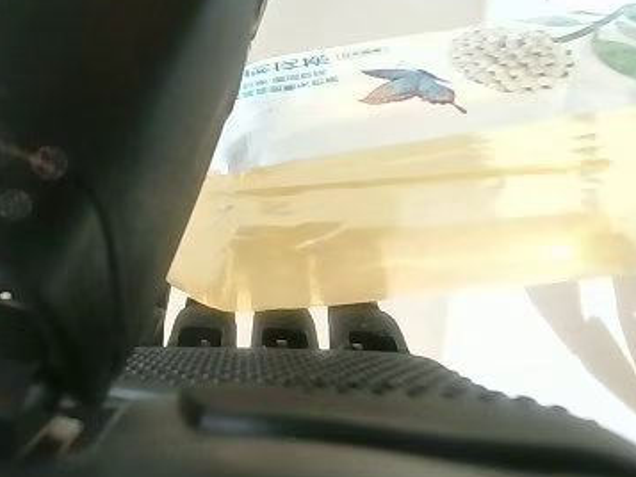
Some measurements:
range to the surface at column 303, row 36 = 25.8cm.
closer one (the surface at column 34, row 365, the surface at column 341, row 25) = The surface at column 34, row 365.
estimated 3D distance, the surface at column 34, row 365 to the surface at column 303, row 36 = 23.4cm.
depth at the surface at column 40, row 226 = 4.7cm.
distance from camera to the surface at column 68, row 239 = 4.9cm.
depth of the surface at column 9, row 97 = 4.8cm.
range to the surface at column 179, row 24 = 6.1cm.
